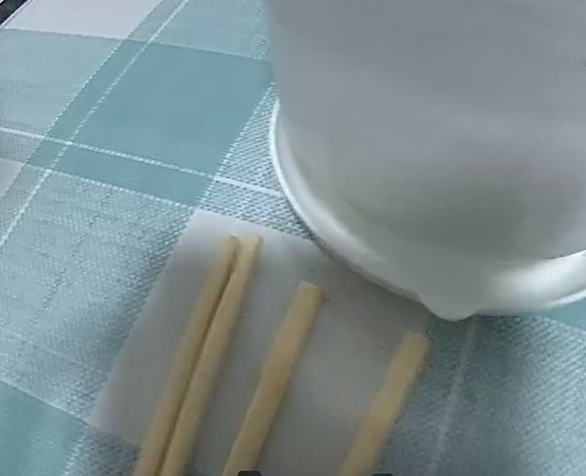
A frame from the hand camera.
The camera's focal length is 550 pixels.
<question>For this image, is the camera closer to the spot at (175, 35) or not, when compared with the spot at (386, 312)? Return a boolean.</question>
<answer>false</answer>
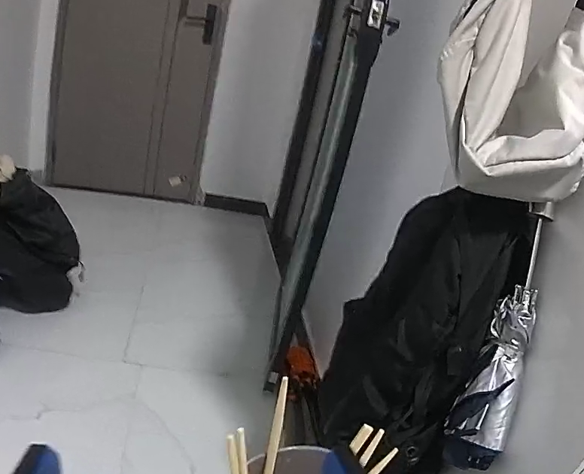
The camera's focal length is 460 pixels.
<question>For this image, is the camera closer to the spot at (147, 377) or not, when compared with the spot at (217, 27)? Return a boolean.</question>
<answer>true</answer>
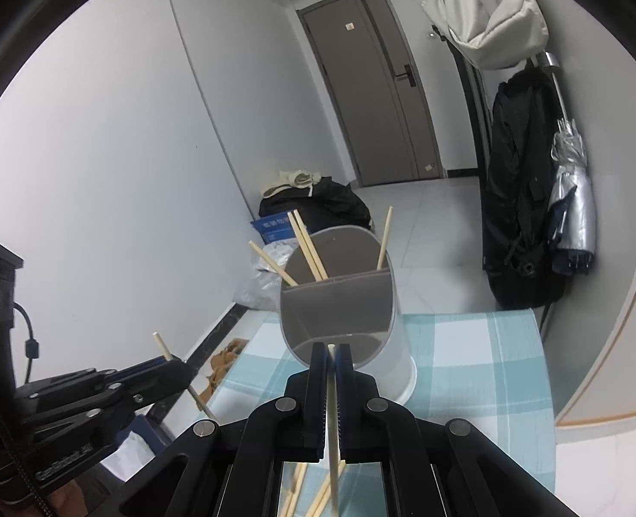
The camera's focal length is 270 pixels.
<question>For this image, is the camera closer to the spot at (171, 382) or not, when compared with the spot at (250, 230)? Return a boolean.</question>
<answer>true</answer>
